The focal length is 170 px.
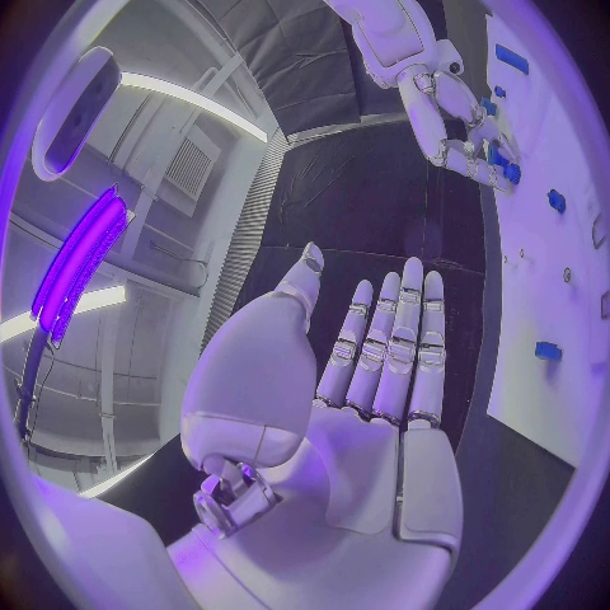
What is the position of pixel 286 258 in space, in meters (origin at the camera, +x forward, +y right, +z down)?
(1.010, -0.125, -0.237)

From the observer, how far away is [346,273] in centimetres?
77.4

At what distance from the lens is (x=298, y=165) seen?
1.13 metres

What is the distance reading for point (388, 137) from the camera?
0.76 m

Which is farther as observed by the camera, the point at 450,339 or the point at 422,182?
the point at 422,182

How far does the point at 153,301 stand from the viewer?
1.47 meters

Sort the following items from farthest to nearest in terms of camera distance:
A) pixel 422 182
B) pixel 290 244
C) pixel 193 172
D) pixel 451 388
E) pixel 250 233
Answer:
pixel 193 172 > pixel 250 233 > pixel 290 244 > pixel 422 182 > pixel 451 388

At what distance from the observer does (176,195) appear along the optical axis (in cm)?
160.1

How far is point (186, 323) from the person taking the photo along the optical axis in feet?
5.73

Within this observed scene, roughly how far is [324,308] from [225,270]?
43.24 inches

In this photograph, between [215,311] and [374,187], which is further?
[215,311]

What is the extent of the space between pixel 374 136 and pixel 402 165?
0.979ft

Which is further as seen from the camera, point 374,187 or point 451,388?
point 374,187

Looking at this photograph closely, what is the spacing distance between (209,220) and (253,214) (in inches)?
36.96

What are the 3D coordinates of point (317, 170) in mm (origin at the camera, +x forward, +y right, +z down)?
(1005, 65, -730)

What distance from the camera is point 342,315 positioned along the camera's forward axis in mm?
744

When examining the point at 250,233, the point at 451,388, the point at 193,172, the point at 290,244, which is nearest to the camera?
the point at 451,388

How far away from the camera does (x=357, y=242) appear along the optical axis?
76.9 centimetres

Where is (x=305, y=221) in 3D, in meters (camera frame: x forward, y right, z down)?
(0.979, -0.010, -0.413)

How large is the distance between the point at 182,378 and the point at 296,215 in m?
1.89

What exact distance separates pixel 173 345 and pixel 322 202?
2.15 meters

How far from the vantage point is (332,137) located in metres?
1.00

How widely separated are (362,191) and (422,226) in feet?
1.15
